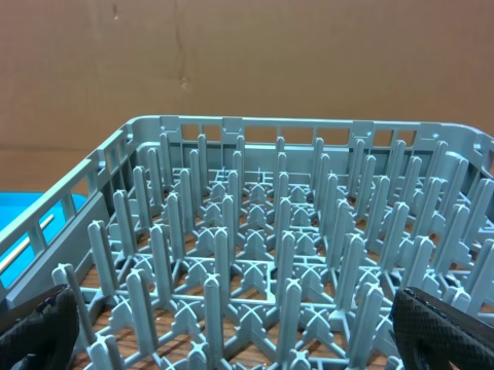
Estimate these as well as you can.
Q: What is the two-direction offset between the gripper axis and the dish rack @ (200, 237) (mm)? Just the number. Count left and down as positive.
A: (41, 141)
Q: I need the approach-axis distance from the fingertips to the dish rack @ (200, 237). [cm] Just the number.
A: 24.6
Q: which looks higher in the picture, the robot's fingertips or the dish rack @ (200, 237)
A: the dish rack @ (200, 237)
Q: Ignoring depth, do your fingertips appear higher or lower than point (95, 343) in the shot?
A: higher
